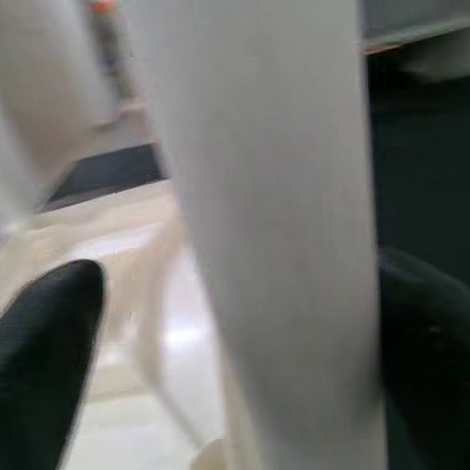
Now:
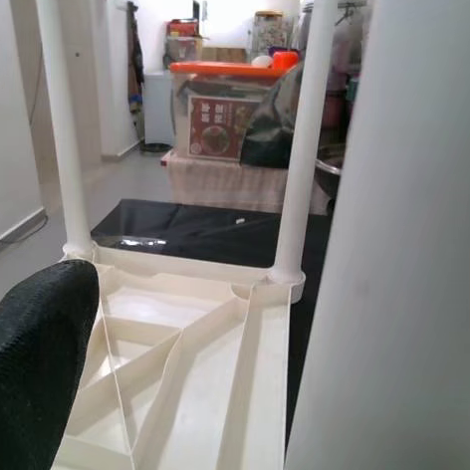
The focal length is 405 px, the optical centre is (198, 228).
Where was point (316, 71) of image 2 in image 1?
out of view
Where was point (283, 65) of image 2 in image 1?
out of view
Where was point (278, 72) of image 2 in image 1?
out of view
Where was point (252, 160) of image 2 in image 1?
hidden
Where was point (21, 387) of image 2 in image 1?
on the gripper
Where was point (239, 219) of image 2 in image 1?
hidden
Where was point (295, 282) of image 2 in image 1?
hidden
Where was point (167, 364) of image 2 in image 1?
hidden
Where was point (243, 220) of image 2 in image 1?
hidden
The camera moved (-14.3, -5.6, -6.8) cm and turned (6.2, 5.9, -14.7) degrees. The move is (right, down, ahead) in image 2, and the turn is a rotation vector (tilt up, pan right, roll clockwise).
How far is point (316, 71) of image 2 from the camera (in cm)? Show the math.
Same point in image 1: out of view, so can't triangulate
Depth ≈ 43.9 cm
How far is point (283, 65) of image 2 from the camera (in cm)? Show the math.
Same point in image 1: out of view, so can't triangulate
Depth ≈ 108.7 cm
